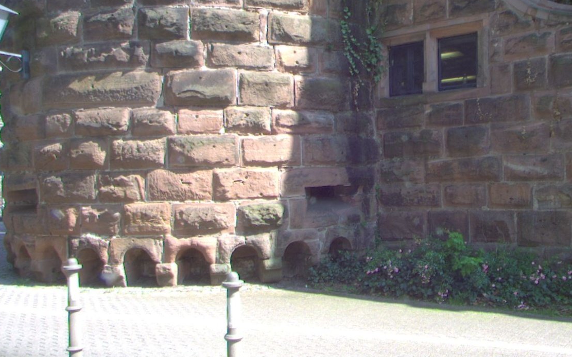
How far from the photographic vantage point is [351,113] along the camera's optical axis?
7661 mm

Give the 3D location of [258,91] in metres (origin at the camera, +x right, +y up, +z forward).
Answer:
(-0.35, 1.14, 7.12)

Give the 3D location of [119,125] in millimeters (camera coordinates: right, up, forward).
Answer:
(-2170, 661, 7165)

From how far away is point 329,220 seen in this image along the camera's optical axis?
745 centimetres

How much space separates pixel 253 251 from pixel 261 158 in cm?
137

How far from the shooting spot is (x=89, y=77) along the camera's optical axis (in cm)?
736

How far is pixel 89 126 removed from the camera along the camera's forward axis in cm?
726

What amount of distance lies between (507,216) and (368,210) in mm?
2146

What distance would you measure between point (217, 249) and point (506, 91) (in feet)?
14.8

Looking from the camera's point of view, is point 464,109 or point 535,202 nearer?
point 535,202

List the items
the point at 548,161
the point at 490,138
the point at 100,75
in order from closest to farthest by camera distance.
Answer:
the point at 548,161 → the point at 490,138 → the point at 100,75

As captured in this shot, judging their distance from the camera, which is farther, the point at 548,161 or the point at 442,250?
the point at 442,250

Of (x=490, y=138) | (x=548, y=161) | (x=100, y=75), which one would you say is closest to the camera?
(x=548, y=161)

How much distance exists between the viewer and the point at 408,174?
7.60 metres

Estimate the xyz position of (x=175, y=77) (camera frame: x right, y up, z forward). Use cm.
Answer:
(-142, 127, 705)

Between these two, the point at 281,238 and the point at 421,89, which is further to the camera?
the point at 421,89

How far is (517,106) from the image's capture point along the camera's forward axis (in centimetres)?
660

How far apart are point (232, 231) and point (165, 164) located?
4.03 ft

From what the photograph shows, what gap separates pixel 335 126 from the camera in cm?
749

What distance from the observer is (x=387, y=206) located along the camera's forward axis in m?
7.90

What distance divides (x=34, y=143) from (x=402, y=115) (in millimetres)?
5370

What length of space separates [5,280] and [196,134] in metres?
3.81

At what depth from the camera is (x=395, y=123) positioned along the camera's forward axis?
25.4 feet
